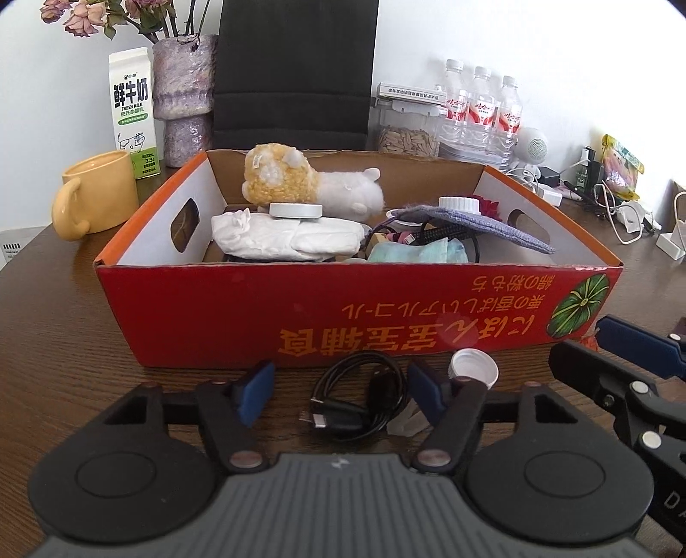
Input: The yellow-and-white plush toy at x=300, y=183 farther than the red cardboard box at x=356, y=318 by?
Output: 9.0 centimeters behind.
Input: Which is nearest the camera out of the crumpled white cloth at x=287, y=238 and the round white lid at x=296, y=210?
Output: That would be the crumpled white cloth.
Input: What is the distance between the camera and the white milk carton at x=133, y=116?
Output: Its depth is about 37.6 centimeters.
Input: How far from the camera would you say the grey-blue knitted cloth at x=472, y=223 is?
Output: 17.7 centimeters from the camera.
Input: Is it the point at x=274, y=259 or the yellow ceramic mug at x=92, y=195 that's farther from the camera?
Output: The farther one is the yellow ceramic mug at x=92, y=195.
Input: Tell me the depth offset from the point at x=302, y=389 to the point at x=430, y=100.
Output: The gap is 22.6 centimeters.
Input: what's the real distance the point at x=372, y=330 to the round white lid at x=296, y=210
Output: My estimate is 11.3 centimeters.
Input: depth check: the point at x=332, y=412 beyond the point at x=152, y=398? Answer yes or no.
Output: Yes
